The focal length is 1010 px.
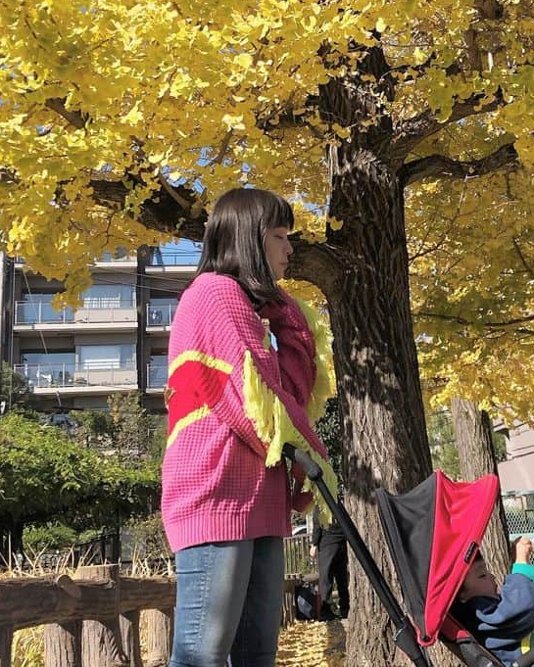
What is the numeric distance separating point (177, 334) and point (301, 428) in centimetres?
47

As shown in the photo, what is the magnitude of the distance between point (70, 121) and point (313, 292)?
4.37m

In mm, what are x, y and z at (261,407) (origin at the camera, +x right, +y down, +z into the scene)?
(-14, 213, 2933)

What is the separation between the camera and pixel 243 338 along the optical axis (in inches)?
118

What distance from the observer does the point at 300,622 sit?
42.6ft

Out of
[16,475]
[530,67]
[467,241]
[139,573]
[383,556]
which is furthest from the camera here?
[16,475]

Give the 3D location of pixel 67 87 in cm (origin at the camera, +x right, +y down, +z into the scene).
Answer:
(-88, -110, 456)

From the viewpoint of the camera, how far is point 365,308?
6421mm

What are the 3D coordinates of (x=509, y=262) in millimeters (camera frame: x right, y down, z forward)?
(2464, -717, 10120)

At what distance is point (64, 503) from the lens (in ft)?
61.0

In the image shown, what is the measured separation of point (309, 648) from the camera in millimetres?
10032

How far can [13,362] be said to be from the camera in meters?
45.4

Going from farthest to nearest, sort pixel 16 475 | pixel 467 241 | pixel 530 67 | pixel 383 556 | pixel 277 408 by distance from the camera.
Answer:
pixel 16 475
pixel 467 241
pixel 383 556
pixel 530 67
pixel 277 408

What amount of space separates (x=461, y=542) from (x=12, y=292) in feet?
128

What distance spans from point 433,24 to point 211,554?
4.16 meters

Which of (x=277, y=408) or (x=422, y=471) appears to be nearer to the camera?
(x=277, y=408)

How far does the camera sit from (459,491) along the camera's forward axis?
338 centimetres

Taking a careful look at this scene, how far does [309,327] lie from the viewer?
348cm

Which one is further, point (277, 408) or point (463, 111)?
point (463, 111)

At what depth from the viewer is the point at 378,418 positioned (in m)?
6.27

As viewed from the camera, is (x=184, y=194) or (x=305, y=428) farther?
(x=184, y=194)

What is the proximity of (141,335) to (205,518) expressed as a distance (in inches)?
1766

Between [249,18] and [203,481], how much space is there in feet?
7.38
